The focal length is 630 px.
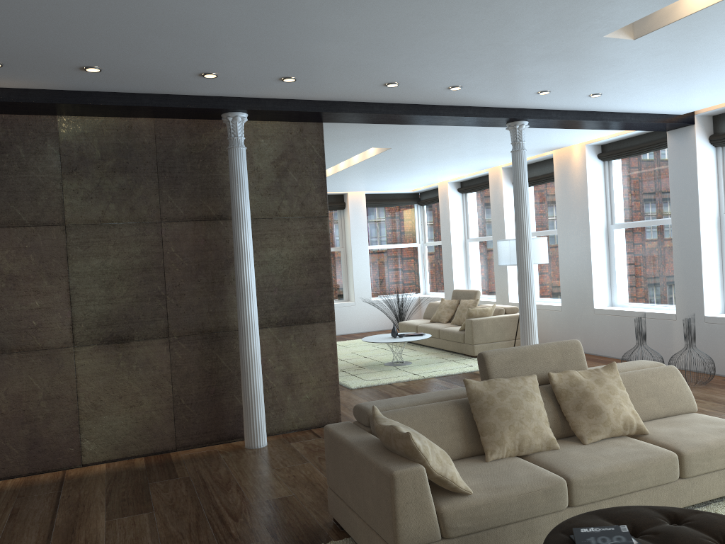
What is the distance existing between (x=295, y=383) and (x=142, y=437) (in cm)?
140

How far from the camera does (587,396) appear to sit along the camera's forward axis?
389 cm

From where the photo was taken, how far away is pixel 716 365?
718cm

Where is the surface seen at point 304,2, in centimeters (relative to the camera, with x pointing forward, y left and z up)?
(343, 32, 147)

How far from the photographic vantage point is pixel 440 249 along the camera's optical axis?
1362 centimetres

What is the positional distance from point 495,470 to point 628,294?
621cm

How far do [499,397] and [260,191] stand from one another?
10.1ft

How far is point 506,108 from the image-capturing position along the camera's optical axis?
627cm

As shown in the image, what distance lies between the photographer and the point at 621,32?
14.3 ft

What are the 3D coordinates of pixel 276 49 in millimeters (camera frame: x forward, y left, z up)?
(4164, 570, 1472)

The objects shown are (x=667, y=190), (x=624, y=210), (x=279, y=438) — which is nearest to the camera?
(x=279, y=438)

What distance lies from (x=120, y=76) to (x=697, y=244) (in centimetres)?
639

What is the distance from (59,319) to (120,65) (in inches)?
84.9

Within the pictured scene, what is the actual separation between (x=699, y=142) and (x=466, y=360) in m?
4.11

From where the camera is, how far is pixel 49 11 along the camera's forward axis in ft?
11.0

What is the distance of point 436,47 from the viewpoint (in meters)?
4.31

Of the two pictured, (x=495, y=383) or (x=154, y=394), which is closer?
(x=495, y=383)

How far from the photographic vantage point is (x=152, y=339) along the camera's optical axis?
5.41 m

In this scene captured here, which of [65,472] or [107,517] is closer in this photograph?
[107,517]

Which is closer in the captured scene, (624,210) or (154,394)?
(154,394)

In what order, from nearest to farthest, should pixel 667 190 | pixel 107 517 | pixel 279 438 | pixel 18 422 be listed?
pixel 107 517
pixel 18 422
pixel 279 438
pixel 667 190

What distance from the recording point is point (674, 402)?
168 inches

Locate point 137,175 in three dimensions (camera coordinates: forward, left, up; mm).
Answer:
(5369, 1922, 826)
